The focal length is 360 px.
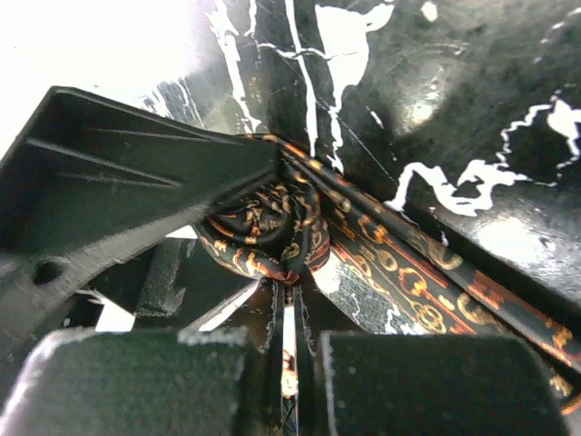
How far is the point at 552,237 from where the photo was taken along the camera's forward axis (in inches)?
2.88

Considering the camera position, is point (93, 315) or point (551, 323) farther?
point (93, 315)

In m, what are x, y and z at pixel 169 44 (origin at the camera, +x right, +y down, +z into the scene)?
(-0.051, -0.072, 0.143)

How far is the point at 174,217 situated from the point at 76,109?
0.179ft

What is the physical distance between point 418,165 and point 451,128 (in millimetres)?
16

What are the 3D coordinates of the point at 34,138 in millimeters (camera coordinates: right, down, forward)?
(-82, -26, 110)

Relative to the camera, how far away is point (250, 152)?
0.411 feet

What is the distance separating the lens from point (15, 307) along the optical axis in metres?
0.094

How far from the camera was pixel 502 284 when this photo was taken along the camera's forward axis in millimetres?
96

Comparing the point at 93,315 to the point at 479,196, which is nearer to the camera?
the point at 479,196

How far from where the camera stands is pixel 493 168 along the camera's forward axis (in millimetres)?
72

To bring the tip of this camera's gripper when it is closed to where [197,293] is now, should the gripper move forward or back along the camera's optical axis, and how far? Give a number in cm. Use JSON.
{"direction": "forward", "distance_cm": 4.3}

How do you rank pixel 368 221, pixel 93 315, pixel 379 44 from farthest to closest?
pixel 93 315 → pixel 368 221 → pixel 379 44

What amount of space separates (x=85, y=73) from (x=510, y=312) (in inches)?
13.89

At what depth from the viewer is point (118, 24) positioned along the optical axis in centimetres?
16.8

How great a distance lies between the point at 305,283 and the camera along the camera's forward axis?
11.6 centimetres

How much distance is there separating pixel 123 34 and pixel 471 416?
0.205 m

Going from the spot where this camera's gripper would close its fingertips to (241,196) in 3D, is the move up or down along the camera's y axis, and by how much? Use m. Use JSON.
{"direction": "up", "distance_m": 0.028}

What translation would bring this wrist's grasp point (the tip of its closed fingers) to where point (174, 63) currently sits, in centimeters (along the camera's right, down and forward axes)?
(-5.0, -8.8, 0.3)

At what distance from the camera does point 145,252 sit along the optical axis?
0.645 ft

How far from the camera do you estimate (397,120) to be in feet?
0.270

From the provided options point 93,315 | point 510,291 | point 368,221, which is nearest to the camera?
point 510,291

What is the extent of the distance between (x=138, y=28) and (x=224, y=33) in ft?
0.233

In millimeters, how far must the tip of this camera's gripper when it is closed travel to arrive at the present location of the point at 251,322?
67

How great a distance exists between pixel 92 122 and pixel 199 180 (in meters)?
0.047

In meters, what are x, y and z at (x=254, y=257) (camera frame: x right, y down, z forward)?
(-0.014, 0.013, 0.128)

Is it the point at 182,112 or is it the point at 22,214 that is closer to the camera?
the point at 22,214
